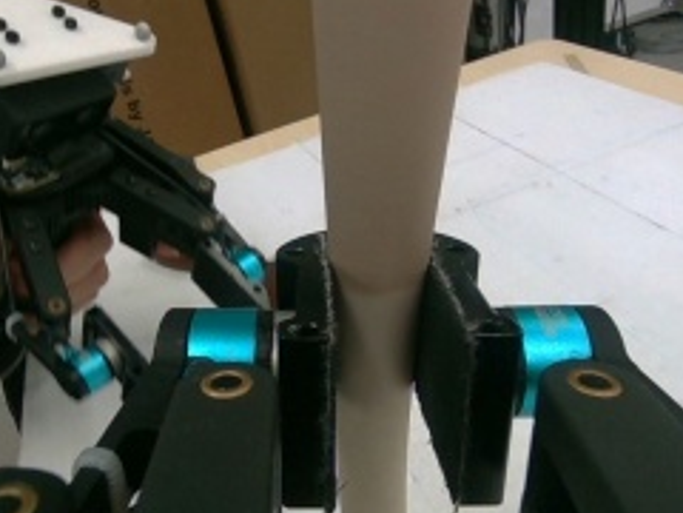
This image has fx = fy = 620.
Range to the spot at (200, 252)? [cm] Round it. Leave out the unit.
25
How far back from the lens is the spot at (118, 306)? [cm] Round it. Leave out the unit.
40
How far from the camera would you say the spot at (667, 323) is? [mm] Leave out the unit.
305
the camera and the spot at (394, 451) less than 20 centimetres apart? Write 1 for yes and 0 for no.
1
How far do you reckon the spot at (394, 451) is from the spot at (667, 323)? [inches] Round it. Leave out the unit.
9
